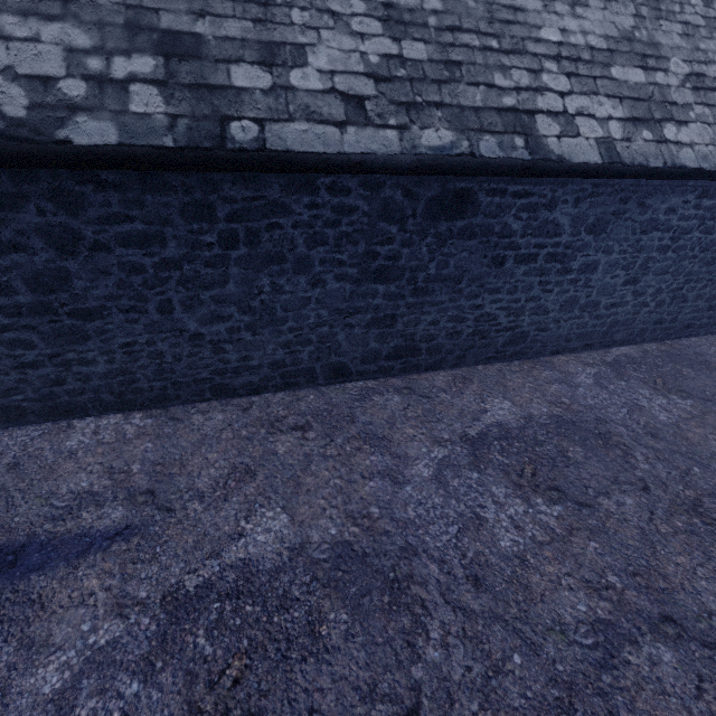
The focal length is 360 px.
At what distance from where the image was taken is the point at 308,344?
15.1ft

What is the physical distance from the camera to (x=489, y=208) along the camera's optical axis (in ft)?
13.9

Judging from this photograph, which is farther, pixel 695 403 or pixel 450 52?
pixel 695 403

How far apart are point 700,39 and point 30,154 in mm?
8295

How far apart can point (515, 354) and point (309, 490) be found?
396 centimetres

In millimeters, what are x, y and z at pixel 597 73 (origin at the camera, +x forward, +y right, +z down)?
(4426, 2967, -3520)

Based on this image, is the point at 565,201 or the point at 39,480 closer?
the point at 39,480

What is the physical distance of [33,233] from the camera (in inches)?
125

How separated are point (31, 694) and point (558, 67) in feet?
24.7

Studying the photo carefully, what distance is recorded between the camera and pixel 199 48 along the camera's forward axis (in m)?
3.23

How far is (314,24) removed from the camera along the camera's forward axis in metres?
3.58

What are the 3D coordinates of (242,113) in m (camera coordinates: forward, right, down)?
(3.19, -1.03, -2.18)

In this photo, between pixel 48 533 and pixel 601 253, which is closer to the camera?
pixel 48 533

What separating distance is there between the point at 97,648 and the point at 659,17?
9.41 meters

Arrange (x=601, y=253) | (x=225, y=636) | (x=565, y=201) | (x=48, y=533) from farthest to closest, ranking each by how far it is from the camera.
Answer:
(x=601, y=253) → (x=565, y=201) → (x=48, y=533) → (x=225, y=636)

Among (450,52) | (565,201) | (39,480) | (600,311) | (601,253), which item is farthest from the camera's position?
(600,311)

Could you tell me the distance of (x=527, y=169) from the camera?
3.89 meters

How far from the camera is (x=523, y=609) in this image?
2.91 m

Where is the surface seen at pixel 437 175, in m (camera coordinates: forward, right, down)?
(3.68, 0.82, -1.88)

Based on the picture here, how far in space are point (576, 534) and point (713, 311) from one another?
600 centimetres

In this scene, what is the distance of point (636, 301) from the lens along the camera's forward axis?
586 centimetres

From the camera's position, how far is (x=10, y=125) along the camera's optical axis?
271 cm

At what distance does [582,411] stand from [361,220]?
392 cm
